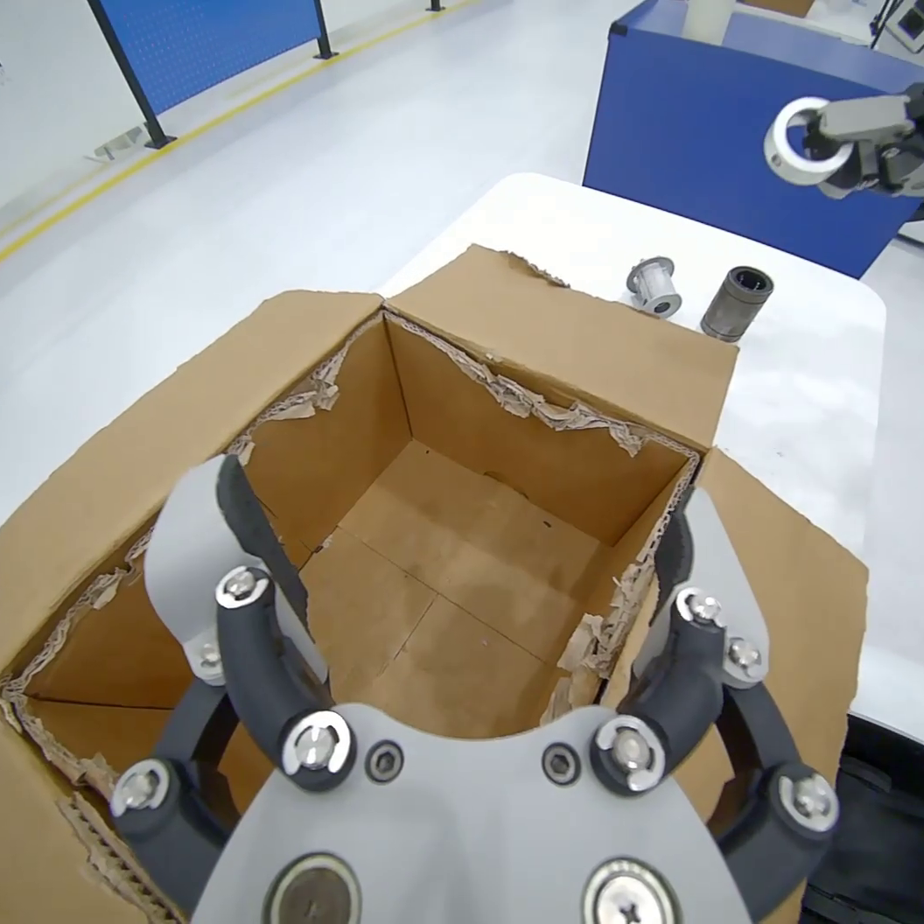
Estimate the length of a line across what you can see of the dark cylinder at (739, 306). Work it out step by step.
Actual size: about 4.9 cm
Endpoints: (717, 291), (754, 316)
Size in the image = sqrt((754 - 717)^2 + (316 - 291)^2) = 45 px
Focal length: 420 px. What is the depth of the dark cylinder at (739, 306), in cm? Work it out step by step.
Distance from the camera = focal length * actual size / size in the image = 420 * 4.9 / 45 = 45.7 cm
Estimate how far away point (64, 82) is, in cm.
174.4
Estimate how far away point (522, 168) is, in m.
2.014
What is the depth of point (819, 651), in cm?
18.9
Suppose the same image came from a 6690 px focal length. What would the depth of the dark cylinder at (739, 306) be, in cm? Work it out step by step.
Distance from the camera = focal length * actual size / size in the image = 6690 * 4.9 / 45 = 728.5 cm
